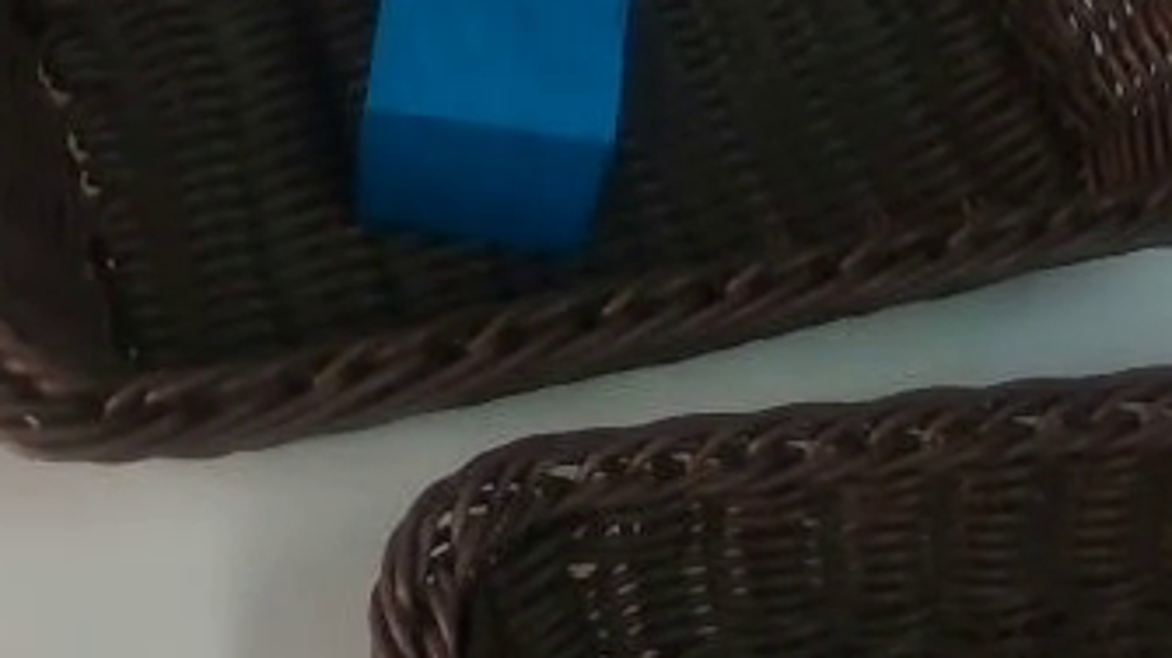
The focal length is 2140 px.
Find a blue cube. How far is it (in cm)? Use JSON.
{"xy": [502, 43], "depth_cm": 42.3}
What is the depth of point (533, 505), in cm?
38.4
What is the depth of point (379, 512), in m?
0.44
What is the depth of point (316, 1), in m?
0.48
